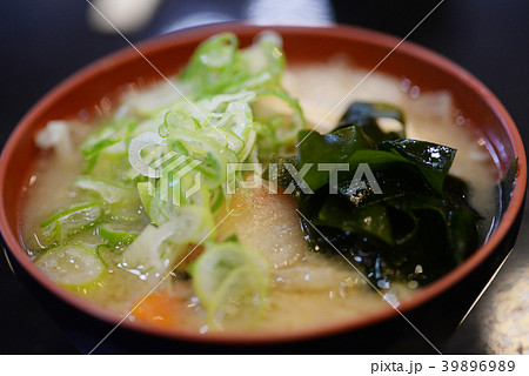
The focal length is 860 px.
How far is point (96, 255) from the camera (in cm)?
19.7
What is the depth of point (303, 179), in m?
0.196
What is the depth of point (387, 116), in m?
0.222
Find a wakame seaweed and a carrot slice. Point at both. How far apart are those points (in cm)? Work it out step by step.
Wakame seaweed: at (387, 203), depth ~ 18.8 cm
Carrot slice: at (160, 309), depth ~ 18.7 cm
Gap across the image ~ 5.5 cm
Depth gap = 18.8 - 18.7 = 0.1 cm
Distance = sqrt(gap across the image**2 + depth gap**2) = sqrt(5.5**2 + 0.1**2) = 5.5 cm
